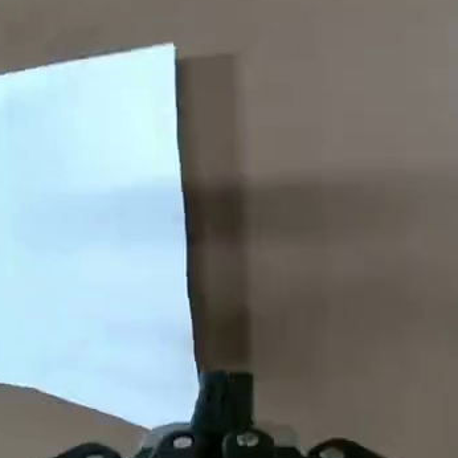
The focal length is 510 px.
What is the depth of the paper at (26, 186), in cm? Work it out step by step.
Real size ≈ 20.8 cm
Edge pixels: (10, 74), (56, 395)
Apparent size = sqrt((56 - 10)^2 + (395 - 74)^2) = 324 px
Distance from the camera = focal length * real size / apparent size = 510 * 20.8 / 324 = 32.7 cm
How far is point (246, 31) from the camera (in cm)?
26.2
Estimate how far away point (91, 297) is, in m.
0.314
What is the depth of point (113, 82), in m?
0.286
